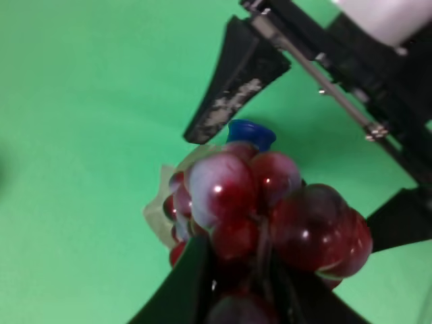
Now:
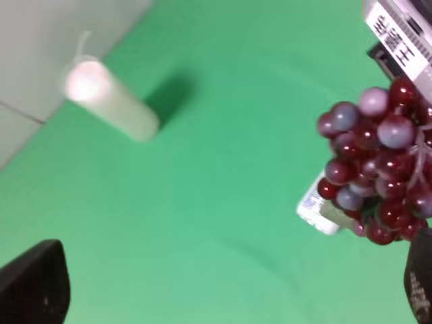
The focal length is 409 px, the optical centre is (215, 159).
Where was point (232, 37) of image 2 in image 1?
[39, 91]
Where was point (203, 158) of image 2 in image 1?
[43, 258]
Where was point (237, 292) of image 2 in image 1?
out of view
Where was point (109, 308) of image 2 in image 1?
out of view
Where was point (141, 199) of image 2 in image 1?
out of view
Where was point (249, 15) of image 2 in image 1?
[54, 59]
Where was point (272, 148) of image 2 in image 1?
[129, 219]
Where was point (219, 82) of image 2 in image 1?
[37, 153]
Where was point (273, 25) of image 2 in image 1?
[88, 65]
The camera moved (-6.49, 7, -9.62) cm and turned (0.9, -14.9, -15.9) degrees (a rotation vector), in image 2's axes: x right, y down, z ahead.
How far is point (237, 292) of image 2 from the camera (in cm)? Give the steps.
Same point in image 1: out of view, so can't triangulate
Depth by eye ≈ 49.3 cm
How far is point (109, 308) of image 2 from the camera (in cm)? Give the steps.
Same point in image 1: out of view, so can't triangulate
Depth by eye ≈ 51.8 cm
